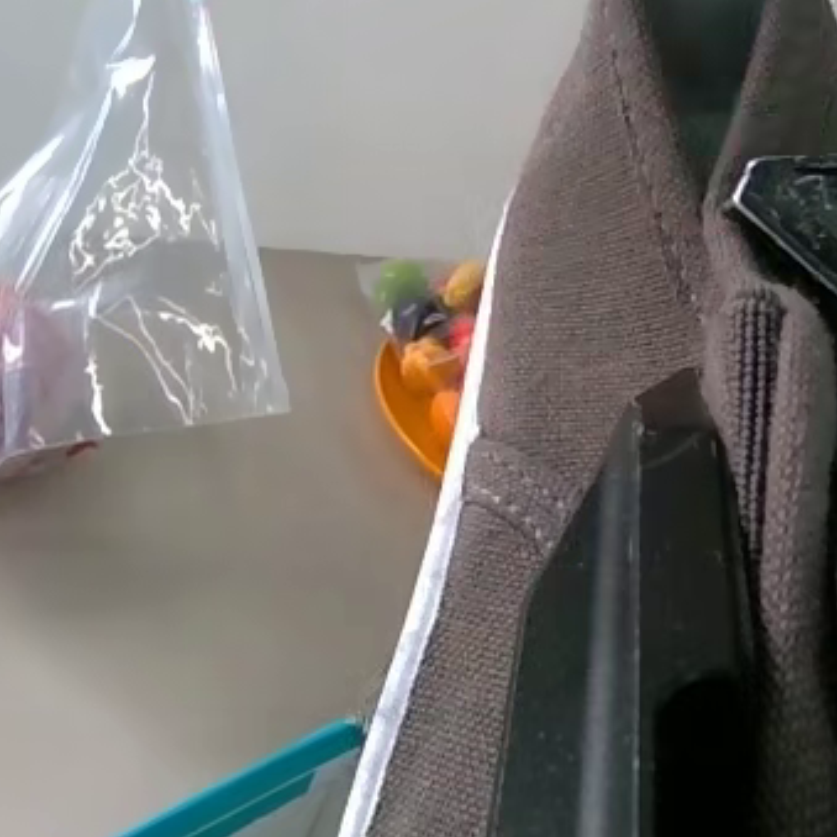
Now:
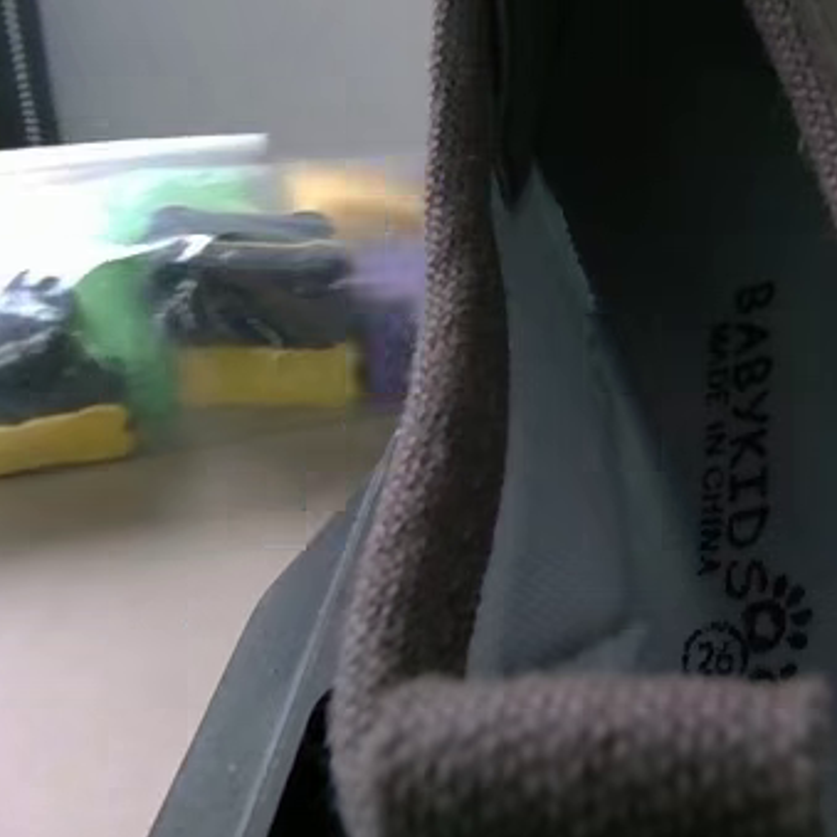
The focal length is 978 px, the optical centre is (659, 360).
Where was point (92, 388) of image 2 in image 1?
out of view
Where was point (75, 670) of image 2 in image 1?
out of view
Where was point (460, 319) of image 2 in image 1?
moved
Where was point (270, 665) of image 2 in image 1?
moved
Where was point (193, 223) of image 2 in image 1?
out of view
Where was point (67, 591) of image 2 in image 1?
out of view
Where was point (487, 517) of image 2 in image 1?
on the gripper
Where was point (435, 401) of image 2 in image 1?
moved
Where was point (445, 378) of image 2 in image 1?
moved
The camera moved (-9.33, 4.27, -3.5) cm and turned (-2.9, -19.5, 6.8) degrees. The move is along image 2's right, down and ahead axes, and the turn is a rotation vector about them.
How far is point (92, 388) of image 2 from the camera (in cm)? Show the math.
Same point in image 1: out of view, so can't triangulate
Depth by eye ~ 33.6 cm
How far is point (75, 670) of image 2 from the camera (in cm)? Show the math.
Same point in image 1: out of view, so can't triangulate
Depth by eye ~ 28.2 cm
